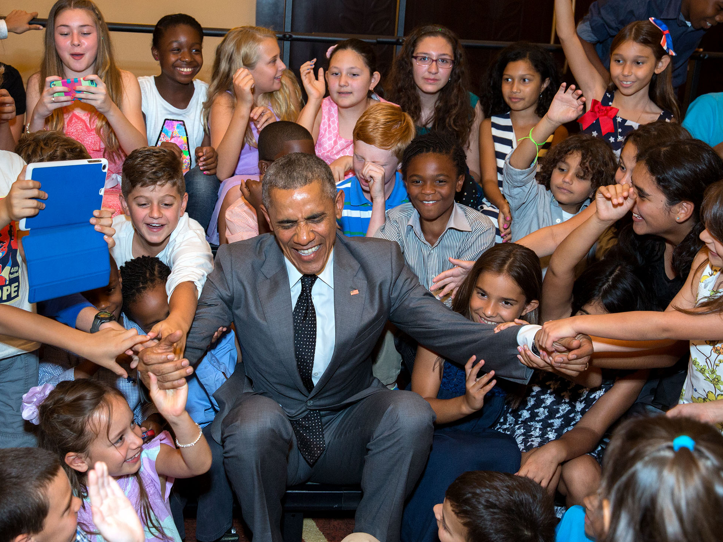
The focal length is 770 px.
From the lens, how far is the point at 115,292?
270 cm

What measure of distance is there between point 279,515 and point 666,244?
1.68 metres

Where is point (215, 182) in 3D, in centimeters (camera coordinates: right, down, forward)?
(-66, -40, 345)

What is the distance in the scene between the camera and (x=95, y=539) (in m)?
2.02

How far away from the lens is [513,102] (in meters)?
3.62

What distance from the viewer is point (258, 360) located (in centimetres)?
242

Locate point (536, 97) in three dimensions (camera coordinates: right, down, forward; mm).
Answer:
(819, -815, 3649)

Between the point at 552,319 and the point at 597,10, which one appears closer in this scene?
the point at 552,319

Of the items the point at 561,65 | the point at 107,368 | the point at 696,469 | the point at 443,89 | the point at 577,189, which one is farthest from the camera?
the point at 561,65

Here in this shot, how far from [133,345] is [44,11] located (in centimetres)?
496

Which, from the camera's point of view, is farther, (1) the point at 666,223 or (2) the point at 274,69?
(2) the point at 274,69

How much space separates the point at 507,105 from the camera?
3.78 metres

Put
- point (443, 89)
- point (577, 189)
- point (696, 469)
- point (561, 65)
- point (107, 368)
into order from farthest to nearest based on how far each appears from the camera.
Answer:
1. point (561, 65)
2. point (443, 89)
3. point (577, 189)
4. point (107, 368)
5. point (696, 469)

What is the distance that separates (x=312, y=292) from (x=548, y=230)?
106 cm

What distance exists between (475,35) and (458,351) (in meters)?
4.68

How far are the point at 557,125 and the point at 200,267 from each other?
1734mm

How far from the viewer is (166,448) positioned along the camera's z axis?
7.16ft

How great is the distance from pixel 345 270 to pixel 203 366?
0.60 metres

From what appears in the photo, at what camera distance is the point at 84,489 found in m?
2.02

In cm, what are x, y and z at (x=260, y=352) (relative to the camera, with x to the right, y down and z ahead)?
(-32, 26, 240)

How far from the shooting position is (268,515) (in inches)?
88.0

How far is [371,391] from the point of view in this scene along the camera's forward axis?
8.23 feet

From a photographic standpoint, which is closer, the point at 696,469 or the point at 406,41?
the point at 696,469
